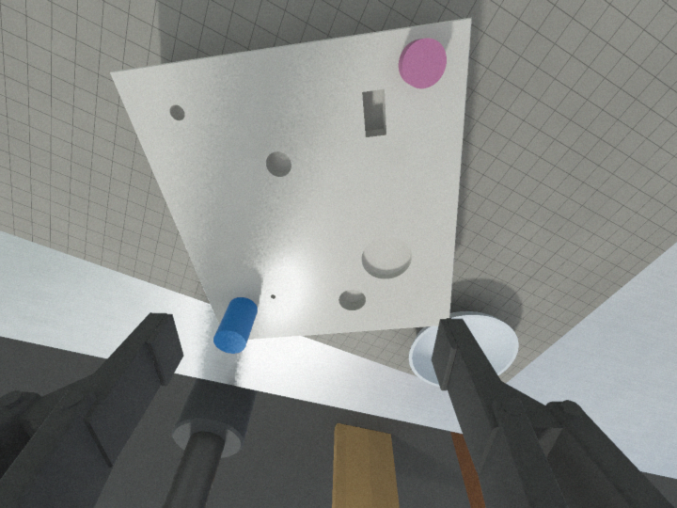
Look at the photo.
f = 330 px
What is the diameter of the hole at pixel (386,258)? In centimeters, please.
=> approximately 3.4 cm
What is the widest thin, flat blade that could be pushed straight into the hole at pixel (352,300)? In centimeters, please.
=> approximately 2.0 cm
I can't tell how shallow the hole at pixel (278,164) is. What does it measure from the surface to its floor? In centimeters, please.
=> approximately 0.9 cm
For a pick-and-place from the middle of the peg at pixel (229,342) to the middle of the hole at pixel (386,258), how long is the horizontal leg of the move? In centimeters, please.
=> approximately 11.4 cm
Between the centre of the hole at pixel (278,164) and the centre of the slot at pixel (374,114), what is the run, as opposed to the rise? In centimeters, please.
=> approximately 6.0 cm
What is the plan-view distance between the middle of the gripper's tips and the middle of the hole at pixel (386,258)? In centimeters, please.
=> approximately 5.2 cm
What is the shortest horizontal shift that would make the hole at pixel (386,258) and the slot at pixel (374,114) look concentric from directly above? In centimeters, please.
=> approximately 9.2 cm
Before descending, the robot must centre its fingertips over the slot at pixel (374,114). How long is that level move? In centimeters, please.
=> approximately 6.7 cm
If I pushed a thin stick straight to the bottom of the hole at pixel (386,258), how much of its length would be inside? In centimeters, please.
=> approximately 0.5 cm
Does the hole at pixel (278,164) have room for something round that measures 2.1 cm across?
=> no
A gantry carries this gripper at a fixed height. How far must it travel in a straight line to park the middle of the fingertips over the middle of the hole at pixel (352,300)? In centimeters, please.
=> approximately 7.0 cm
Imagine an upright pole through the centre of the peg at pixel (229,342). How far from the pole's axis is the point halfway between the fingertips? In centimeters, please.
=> approximately 9.9 cm
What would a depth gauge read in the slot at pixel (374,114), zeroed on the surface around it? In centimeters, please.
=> approximately 1.7 cm
